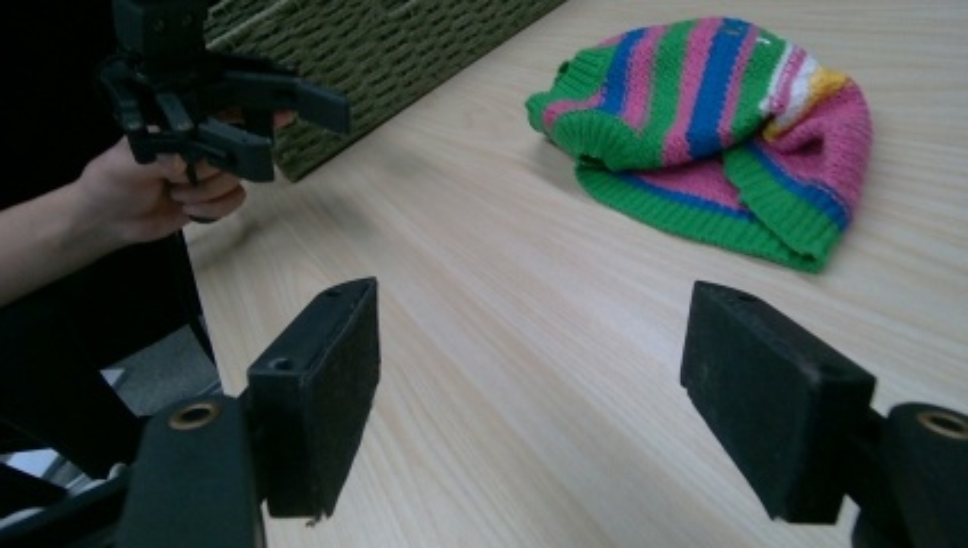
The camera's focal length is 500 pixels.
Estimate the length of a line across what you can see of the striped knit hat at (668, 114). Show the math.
Actual span ≈ 16.4 cm
Edges: (557, 77), (860, 178)
Span in pixels = √((860 − 557)² + (178 − 77)²) = 319 px
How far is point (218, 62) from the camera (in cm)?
32.8
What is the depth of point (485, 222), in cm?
29.3
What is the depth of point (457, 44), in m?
0.459
